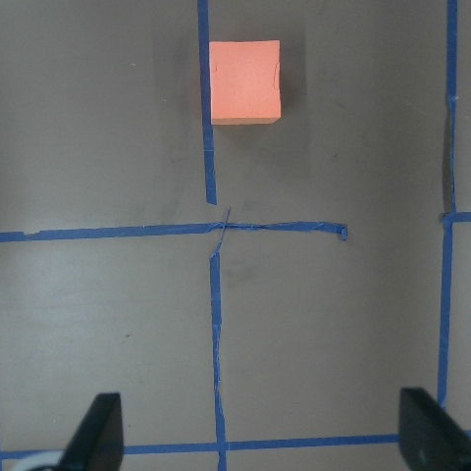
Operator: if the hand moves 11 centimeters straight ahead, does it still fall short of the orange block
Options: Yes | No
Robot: Yes
